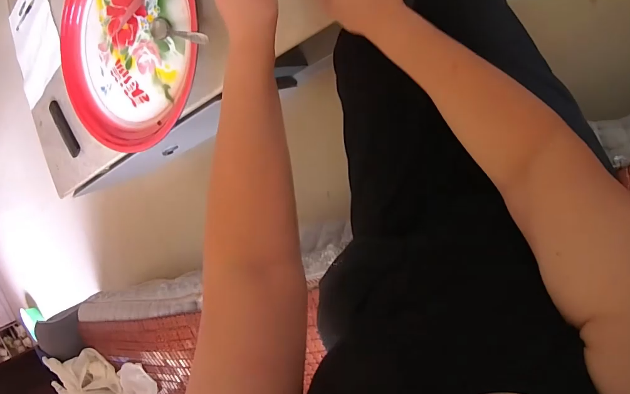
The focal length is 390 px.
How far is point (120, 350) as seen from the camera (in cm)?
104.1

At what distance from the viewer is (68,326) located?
1169 millimetres

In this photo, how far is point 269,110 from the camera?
33.5cm

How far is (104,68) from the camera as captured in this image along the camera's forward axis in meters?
0.616

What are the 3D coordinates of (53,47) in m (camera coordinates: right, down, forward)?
(-0.597, -0.319, 0.682)

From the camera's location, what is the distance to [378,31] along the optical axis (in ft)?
1.149

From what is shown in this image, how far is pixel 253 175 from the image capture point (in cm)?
31.9

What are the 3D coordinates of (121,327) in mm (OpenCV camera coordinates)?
(-563, 419, 1019)

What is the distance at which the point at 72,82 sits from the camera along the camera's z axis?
24.51 inches

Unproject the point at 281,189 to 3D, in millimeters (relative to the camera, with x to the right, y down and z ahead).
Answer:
(-29, -7, 336)

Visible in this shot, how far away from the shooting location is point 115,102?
63.3 cm

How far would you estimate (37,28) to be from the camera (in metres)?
0.688
